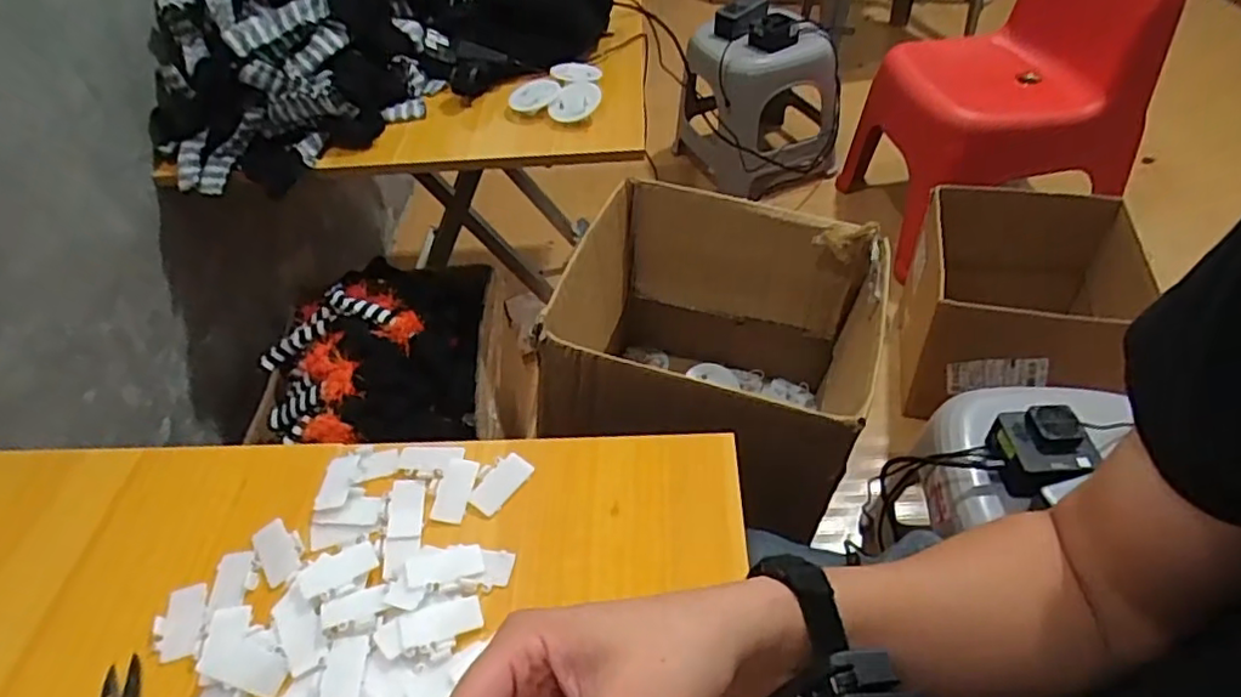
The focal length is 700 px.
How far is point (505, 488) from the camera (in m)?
0.495
